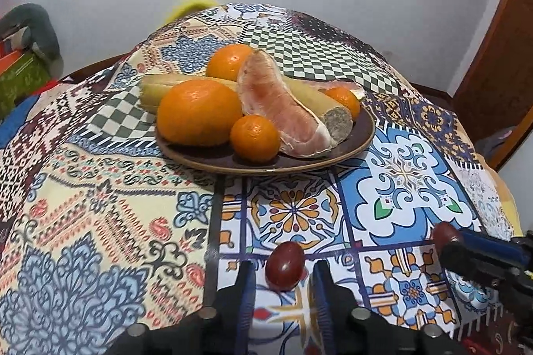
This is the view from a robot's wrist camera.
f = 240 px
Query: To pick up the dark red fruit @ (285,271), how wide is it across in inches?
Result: Around 0.8 inches.
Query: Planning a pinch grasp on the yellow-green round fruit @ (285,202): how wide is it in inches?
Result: I can't tell, because I don't see any yellow-green round fruit.
